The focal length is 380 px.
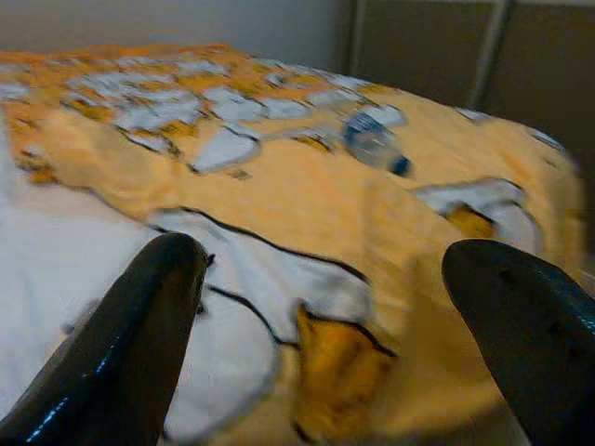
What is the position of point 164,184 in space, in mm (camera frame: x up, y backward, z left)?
(41, -428, 149)

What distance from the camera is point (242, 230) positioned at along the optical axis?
0.38 metres

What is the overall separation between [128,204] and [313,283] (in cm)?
22.1

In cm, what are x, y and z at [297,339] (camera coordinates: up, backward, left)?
(-10.2, -32.6, -0.1)

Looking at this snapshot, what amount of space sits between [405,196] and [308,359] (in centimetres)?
20.7

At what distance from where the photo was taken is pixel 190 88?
869mm

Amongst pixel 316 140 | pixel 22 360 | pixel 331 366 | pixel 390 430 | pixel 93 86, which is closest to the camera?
pixel 22 360

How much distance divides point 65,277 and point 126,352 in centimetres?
33.7

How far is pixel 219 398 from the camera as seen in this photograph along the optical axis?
0.932 feet

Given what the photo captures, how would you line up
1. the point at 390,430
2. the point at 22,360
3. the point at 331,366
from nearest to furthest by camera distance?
the point at 22,360, the point at 331,366, the point at 390,430

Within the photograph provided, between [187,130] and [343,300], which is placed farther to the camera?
[187,130]

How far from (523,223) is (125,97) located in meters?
0.77

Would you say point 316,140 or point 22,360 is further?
point 316,140

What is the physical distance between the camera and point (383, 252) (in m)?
0.38

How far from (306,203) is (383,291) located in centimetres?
11.9

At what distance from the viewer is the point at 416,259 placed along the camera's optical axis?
38.7 cm

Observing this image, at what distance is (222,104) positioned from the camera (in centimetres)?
76.0

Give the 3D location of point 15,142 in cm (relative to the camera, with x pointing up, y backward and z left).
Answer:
(11.8, -57.3, 42.2)

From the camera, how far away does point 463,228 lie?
0.47 meters

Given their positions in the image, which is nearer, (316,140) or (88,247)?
(88,247)

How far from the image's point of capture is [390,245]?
38.6 centimetres

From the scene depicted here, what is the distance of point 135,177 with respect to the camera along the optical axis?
0.43 meters

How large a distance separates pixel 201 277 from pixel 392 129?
600mm
